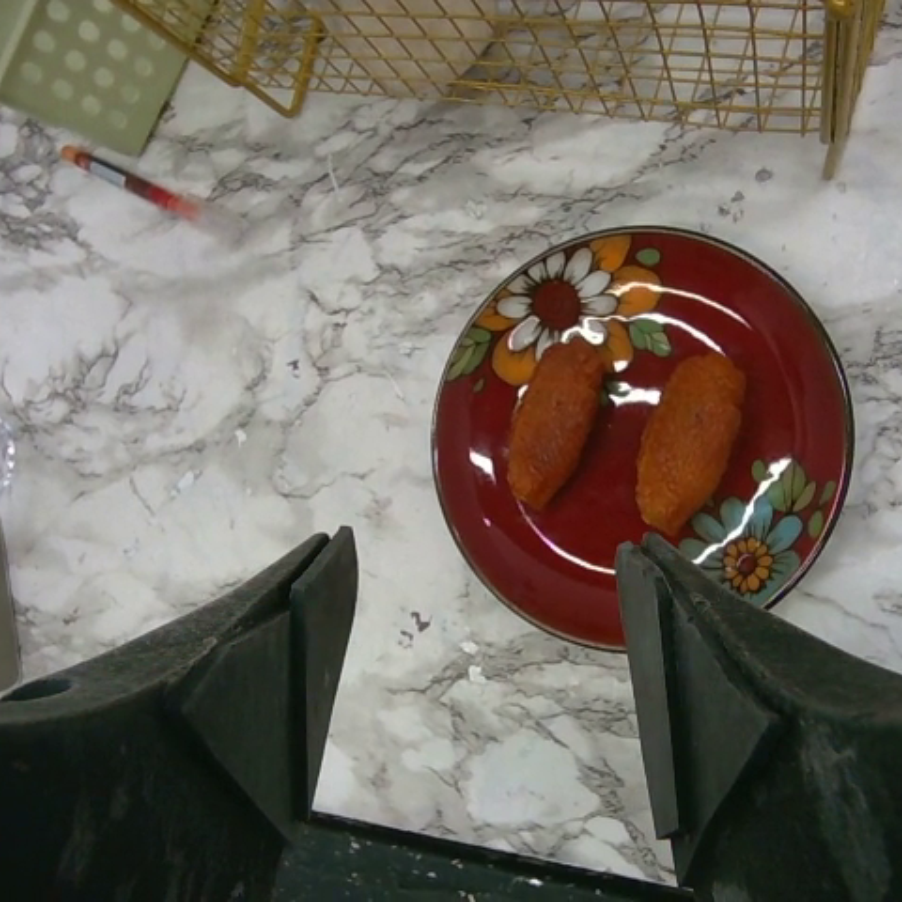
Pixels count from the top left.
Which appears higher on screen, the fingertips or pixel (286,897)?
the fingertips
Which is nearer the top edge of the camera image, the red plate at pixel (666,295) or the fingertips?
the red plate at pixel (666,295)
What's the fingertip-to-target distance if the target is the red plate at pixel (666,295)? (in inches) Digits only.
6.6
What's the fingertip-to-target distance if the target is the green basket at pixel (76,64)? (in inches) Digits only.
13.6
